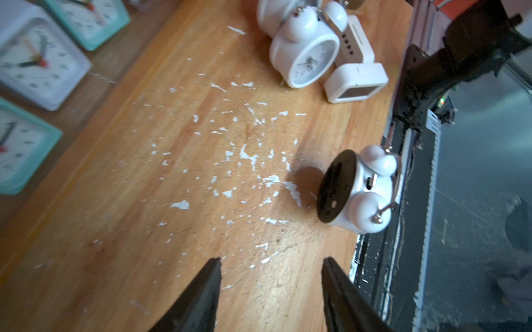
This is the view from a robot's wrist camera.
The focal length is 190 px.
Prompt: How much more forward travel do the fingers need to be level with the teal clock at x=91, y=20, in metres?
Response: 0.165

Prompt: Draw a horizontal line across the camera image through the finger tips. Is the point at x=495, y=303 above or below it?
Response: below

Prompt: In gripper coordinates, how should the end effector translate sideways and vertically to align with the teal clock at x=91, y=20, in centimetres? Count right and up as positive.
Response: [-17.9, 12.2]

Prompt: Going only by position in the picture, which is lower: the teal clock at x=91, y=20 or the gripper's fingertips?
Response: the gripper's fingertips

